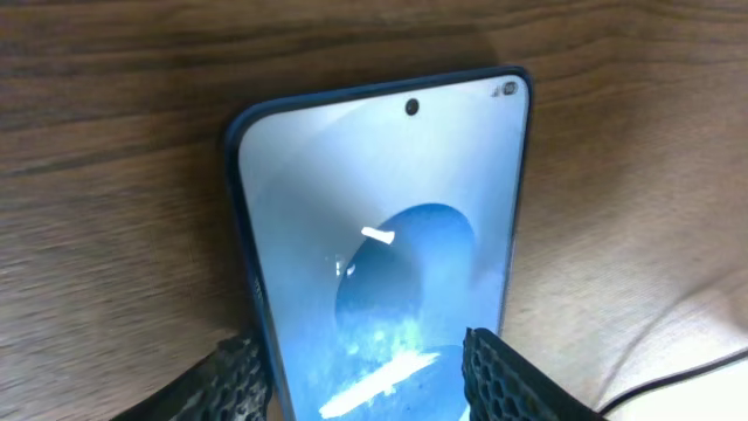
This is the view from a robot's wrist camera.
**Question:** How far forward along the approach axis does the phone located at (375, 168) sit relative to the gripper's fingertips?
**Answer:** 0.2 inches

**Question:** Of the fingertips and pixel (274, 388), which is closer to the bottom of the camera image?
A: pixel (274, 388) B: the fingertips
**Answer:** A

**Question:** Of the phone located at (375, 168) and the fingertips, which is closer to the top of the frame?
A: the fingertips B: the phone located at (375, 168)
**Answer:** B

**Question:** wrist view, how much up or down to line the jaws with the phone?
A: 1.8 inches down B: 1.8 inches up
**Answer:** B

